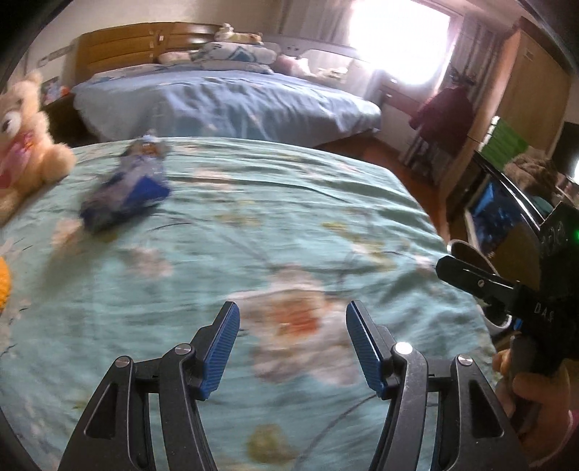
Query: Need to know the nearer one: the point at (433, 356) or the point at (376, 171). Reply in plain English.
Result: The point at (433, 356) sits closer.
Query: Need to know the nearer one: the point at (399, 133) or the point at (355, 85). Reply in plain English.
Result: The point at (355, 85) sits closer.
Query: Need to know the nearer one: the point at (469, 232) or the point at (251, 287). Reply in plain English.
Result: The point at (251, 287) sits closer.
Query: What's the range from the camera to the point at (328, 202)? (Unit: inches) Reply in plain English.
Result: Its depth is about 10.9 inches.
